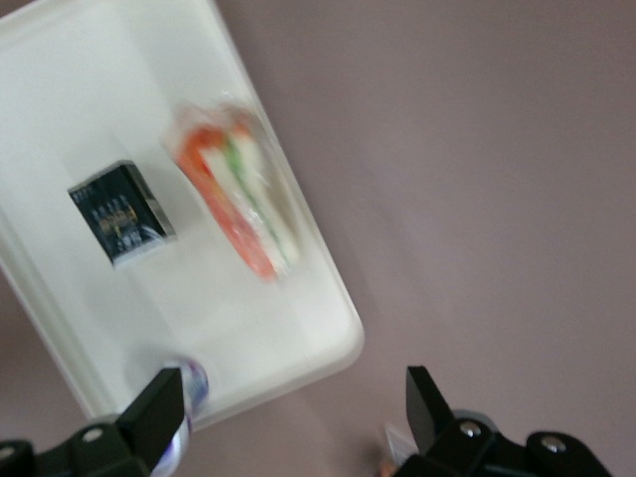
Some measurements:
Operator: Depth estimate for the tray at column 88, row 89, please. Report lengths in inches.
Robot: 12.6
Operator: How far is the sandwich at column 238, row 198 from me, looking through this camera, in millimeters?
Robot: 270
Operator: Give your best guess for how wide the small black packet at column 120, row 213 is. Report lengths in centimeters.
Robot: 5.5
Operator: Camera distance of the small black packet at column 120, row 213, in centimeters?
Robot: 30.5
